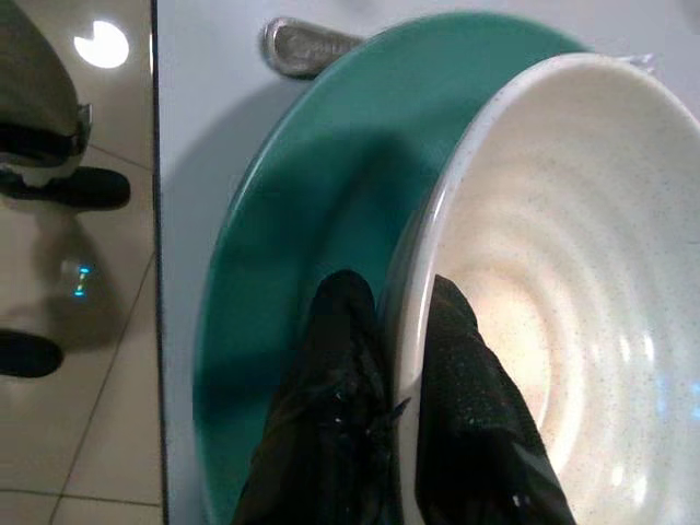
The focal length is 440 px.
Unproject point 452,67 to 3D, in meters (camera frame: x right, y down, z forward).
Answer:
(0.031, -0.057, 0.131)

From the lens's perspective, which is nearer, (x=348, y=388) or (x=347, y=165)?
(x=348, y=388)

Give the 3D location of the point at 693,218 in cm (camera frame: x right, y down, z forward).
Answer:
(10.8, -1.3, 13.7)

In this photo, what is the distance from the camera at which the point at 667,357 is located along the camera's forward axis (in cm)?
15.0

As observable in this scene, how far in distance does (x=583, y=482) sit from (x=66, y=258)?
73.8cm

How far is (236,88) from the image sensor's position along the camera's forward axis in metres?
0.127

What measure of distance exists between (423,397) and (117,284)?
742mm

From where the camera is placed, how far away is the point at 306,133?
0.106 meters

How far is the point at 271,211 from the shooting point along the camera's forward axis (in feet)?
0.338

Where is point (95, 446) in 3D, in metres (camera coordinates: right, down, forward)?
(-0.387, 0.287, 0.673)

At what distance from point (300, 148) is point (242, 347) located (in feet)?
0.159

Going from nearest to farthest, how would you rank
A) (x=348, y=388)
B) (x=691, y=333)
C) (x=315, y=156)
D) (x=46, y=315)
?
(x=348, y=388)
(x=315, y=156)
(x=691, y=333)
(x=46, y=315)

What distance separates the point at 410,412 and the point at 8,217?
2.543 feet

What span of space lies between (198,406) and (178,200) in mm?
56

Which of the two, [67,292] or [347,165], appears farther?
[67,292]

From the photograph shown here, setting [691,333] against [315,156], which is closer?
[315,156]

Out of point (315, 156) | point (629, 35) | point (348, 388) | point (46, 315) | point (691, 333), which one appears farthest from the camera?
point (46, 315)

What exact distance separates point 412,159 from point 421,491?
0.316 feet

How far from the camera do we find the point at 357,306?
3.05 inches

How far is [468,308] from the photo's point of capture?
0.077 metres

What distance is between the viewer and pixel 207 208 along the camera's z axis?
0.121m

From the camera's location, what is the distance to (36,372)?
63.6cm

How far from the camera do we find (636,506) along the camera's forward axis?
13.9 centimetres
